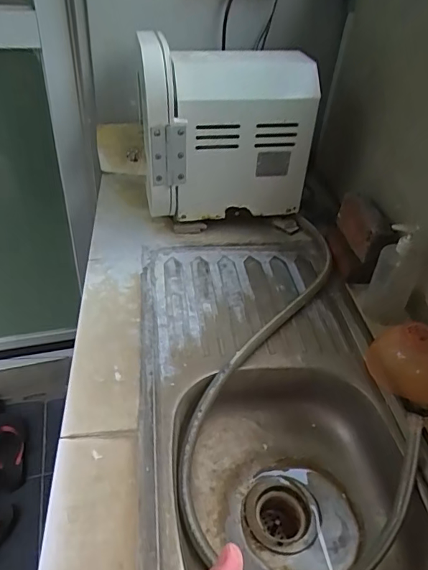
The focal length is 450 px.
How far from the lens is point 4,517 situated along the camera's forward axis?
4.197 feet

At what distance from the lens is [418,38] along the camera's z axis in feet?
2.565

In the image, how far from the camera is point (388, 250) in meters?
0.778

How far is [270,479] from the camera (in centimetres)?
69.8

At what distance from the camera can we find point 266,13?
3.358 ft

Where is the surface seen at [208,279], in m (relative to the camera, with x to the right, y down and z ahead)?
(-0.010, -0.010, 0.884)

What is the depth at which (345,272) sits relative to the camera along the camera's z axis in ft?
2.880

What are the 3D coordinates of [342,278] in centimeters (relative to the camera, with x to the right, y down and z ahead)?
(24.8, -1.2, 87.9)

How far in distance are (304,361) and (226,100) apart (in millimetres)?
495

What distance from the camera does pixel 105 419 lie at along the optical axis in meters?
0.624

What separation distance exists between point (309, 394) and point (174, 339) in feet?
0.785

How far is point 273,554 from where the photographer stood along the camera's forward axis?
62.4 cm

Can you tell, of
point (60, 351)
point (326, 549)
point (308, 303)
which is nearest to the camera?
point (326, 549)

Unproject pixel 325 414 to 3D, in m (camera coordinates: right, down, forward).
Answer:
(0.184, 0.214, 0.750)

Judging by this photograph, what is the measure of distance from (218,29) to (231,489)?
3.221 ft

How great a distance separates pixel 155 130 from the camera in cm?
80.3

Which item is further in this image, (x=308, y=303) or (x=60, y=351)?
(x=60, y=351)

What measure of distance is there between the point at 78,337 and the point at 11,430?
95.4cm

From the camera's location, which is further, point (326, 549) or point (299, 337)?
point (299, 337)

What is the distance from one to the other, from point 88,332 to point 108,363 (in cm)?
7.7

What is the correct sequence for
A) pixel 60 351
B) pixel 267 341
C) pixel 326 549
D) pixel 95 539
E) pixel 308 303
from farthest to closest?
pixel 60 351
pixel 308 303
pixel 267 341
pixel 326 549
pixel 95 539

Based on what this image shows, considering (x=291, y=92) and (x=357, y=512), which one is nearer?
(x=357, y=512)

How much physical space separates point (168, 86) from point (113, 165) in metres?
0.239
